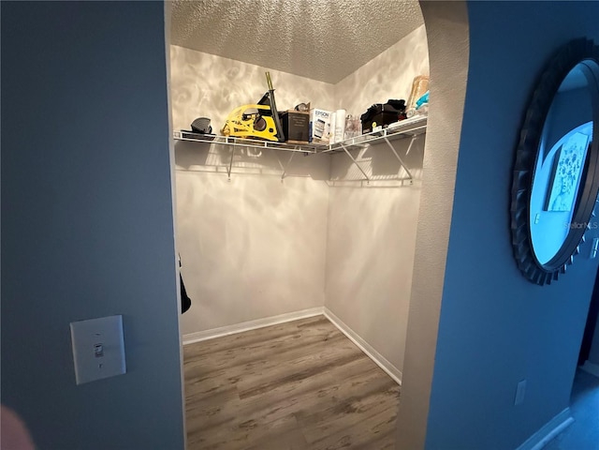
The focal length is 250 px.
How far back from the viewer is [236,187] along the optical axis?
2.26 metres

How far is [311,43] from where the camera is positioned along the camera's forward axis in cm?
182

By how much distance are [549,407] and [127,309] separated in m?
2.25

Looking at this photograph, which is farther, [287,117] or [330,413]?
[287,117]

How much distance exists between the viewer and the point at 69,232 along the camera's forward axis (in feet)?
1.46

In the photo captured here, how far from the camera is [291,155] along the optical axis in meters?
2.41

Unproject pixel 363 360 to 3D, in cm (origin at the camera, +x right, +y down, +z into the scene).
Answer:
(54, 115, 211)

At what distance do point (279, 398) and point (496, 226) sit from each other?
65.3 inches

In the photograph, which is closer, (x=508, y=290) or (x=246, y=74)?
(x=508, y=290)

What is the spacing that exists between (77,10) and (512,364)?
6.12 feet

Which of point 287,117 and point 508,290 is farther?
point 287,117

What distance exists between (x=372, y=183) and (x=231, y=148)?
1251 millimetres

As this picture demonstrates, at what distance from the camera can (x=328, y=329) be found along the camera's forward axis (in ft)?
8.30

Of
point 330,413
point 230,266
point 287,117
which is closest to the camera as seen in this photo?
point 330,413

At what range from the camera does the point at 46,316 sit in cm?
45

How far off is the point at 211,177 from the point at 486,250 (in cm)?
198

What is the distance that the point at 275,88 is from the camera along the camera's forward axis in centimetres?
229

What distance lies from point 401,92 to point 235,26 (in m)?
1.24

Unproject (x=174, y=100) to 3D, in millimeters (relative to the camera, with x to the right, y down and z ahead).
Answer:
(-1002, -995, 1993)

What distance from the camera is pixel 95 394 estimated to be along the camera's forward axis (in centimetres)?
50

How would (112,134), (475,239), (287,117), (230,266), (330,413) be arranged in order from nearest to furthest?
1. (112,134)
2. (475,239)
3. (330,413)
4. (287,117)
5. (230,266)

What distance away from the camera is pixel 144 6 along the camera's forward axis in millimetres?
433

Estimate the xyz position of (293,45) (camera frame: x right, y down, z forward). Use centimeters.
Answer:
(-5, -134, 186)
